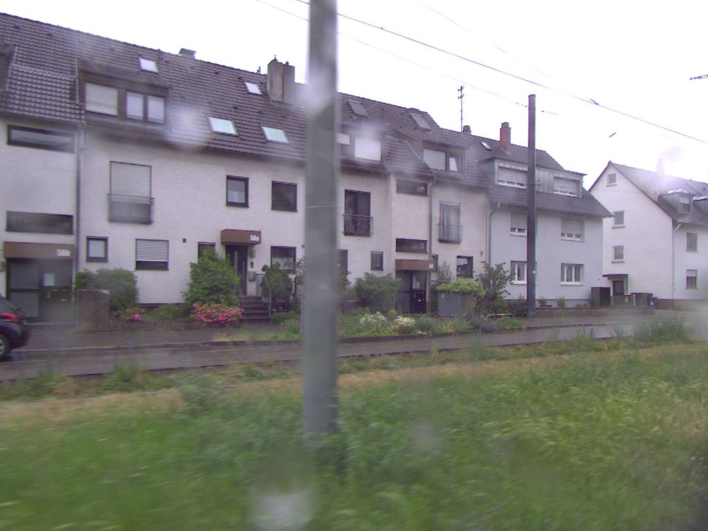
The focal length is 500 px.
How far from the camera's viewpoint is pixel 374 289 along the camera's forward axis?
73.9 ft

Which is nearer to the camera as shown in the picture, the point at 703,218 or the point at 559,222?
the point at 559,222

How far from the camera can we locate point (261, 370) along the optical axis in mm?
8488

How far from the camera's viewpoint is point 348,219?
23.8 metres

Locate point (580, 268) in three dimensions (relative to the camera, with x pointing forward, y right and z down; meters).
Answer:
(32.54, 14.78, 0.23)

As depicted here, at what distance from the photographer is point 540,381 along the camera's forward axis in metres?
6.65

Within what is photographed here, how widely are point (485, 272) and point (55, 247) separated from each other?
20.4 m

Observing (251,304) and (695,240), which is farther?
(695,240)

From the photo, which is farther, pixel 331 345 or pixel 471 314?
pixel 471 314

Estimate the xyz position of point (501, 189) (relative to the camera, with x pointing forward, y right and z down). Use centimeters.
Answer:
(2897, 855, -424)

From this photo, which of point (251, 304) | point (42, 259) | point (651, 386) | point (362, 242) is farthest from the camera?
point (362, 242)

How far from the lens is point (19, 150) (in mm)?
16635

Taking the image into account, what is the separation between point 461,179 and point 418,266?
18.7 feet

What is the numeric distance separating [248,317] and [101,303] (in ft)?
17.3

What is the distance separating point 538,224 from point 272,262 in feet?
58.3

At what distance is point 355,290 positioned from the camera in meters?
23.4

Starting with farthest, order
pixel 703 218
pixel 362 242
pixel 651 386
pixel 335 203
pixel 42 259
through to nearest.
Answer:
pixel 703 218 > pixel 362 242 > pixel 42 259 > pixel 651 386 > pixel 335 203

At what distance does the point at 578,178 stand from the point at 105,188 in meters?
28.7

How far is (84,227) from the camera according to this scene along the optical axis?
59.1 ft

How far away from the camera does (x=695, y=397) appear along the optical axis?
6.27m

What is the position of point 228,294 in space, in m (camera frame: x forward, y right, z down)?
(18.85, -4.79, 1.07)

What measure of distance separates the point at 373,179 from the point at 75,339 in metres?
15.2

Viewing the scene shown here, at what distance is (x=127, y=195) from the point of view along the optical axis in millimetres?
18799
